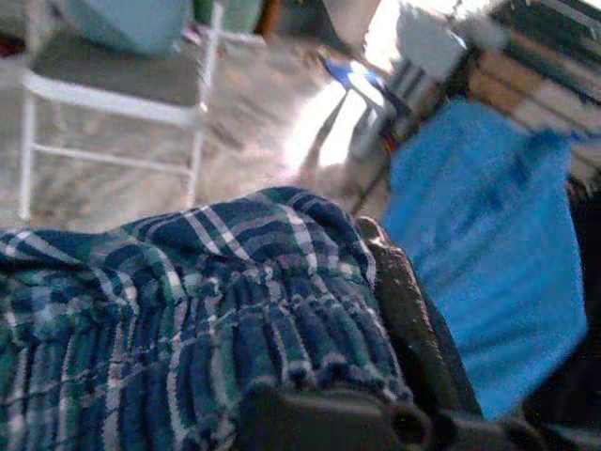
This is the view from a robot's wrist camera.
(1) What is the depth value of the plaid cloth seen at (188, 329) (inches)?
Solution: 2.8 inches
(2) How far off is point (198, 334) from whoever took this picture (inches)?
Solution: 2.8 inches
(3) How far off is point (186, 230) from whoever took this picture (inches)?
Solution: 3.3 inches
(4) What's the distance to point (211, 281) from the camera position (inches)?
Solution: 3.0 inches
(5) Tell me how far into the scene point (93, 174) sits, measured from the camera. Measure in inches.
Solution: 43.0 inches
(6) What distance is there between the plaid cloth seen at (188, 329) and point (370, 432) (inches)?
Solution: 1.5 inches
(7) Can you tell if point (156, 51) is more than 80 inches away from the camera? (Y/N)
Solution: N
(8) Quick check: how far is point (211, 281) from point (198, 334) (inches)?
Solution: 0.4 inches
